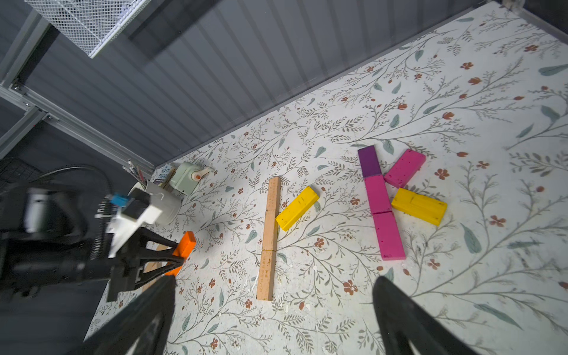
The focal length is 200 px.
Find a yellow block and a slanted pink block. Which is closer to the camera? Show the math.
Yellow block: pixel (423, 207), depth ≈ 27.8 cm
Slanted pink block: pixel (379, 202), depth ≈ 31.1 cm
Comparison: 27.8 < 31.1
Answer: yellow block
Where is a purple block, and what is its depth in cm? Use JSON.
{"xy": [367, 154], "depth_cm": 36.3}
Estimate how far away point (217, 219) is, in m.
0.507
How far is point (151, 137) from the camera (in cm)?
76.9
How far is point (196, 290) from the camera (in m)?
0.432
